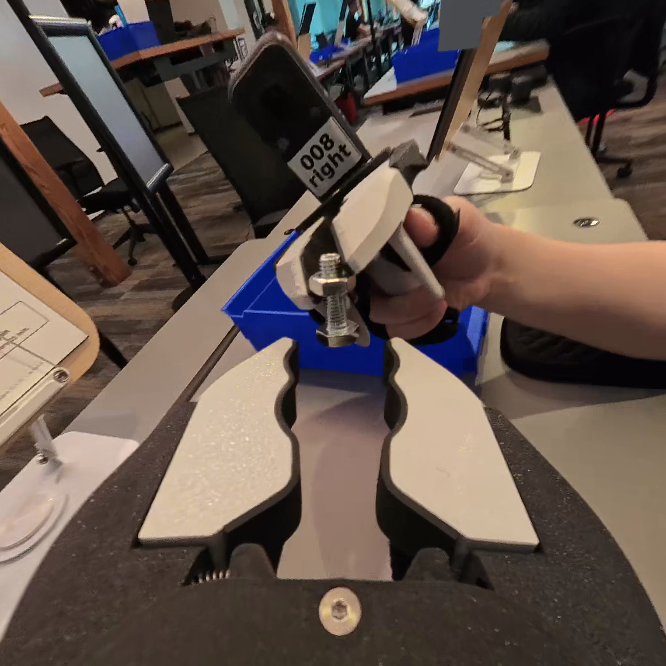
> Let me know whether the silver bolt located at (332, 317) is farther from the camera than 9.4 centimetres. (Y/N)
Y
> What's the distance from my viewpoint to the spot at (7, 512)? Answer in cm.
Roughly 39.7 centimetres.
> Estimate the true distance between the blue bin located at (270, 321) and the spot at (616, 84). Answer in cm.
~205.5 centimetres
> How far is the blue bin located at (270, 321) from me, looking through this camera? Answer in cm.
About 41.6 centimetres.
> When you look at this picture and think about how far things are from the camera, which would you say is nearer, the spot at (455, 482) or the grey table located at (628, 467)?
Should be the spot at (455, 482).
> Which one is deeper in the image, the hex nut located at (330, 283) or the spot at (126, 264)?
It's the spot at (126, 264).
